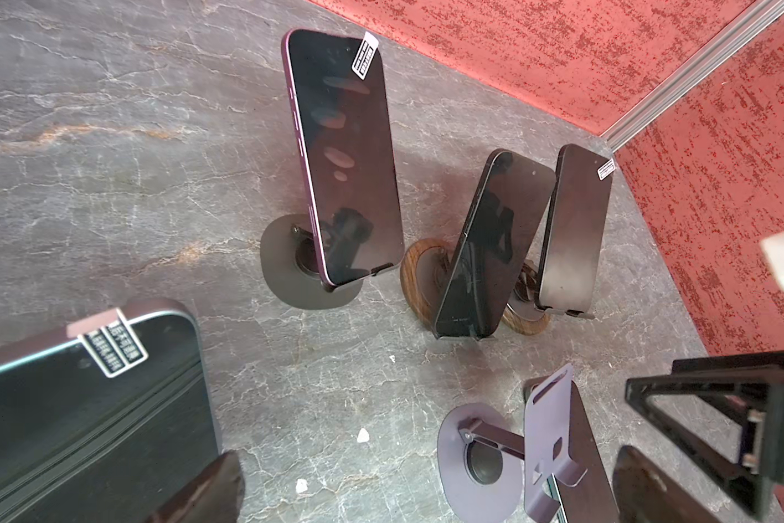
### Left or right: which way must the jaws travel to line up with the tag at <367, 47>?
Left, no doubt.

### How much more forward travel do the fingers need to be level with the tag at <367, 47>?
0.219m along the approach axis.

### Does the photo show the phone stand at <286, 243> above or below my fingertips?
In the photo, the phone stand at <286, 243> is above the fingertips.

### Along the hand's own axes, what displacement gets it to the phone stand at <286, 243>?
The gripper should go 0.111m to the left, 0.039m down and 0.213m forward.

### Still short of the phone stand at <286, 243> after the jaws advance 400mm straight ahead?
No

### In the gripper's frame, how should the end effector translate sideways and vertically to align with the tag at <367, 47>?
The sideways and vertical offset from the gripper's axis to the tag at <367, 47> is 0.037m to the left and 0.092m up.

